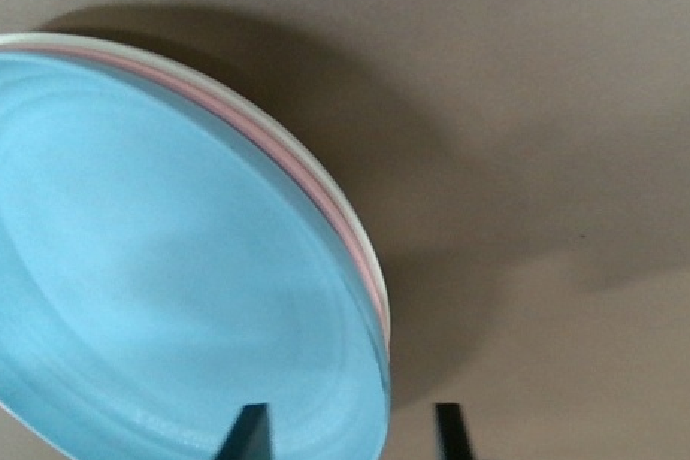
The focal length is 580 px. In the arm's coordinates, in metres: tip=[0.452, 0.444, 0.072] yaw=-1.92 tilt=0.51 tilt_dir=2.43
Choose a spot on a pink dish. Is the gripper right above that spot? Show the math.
Pink dish: at (332, 203)
Going straight down, the gripper lands at: (393, 283)
Error right in the image ~ -0.009 m
Error up in the image ~ 0.057 m
Image right, in the arm's axes = (cos(yaw), sin(yaw)) = (cos(-1.92), sin(-1.92)) = (-0.342, -0.940)
Image up, in the arm's axes = (-sin(yaw), cos(yaw)) = (0.940, -0.342)
Move = error right * image right + error up * image up = -0.009 * (-0.342, -0.940) + 0.057 * (0.940, -0.342) = (0.057, -0.011) m
Goal = tip + move = (0.452, 0.444) + (0.057, -0.011) = (0.509, 0.433) m
Distance to move = sqrt(0.057**2 + (-0.011)**2) = 0.058 m
Lined up (within 0.02 m)? 0.058 >= 0.02, so no
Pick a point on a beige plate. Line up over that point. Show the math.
Beige plate: at (380, 291)
Going straight down, the gripper lands at: (393, 283)
Error right in the image ~ 0.004 m
Error up in the image ~ 0.028 m
Image right, in the arm's axes = (cos(yaw), sin(yaw)) = (cos(-1.92), sin(-1.92)) = (-0.342, -0.940)
Image up, in the arm's axes = (-sin(yaw), cos(yaw)) = (0.940, -0.342)
Move = error right * image right + error up * image up = 0.004 * (-0.342, -0.940) + 0.028 * (0.940, -0.342) = (0.025, -0.013) m
Goal = tip + move = (0.452, 0.444) + (0.025, -0.013) = (0.477, 0.431) m
Distance to move = sqrt(0.025**2 + (-0.013)**2) = 0.028 m
Already lined up (within 0.02 m)? 0.028 >= 0.02, so no
